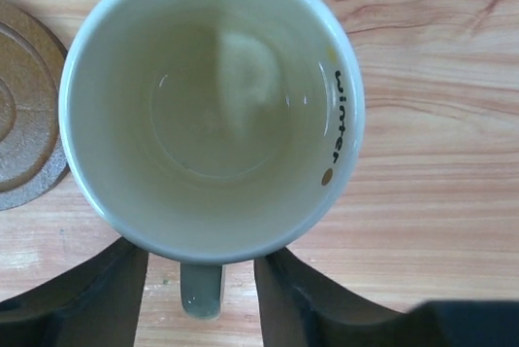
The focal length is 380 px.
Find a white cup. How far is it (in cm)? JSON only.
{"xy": [211, 90], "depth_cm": 15.8}
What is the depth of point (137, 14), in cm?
10.1
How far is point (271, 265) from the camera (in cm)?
10.8
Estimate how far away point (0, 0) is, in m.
0.180
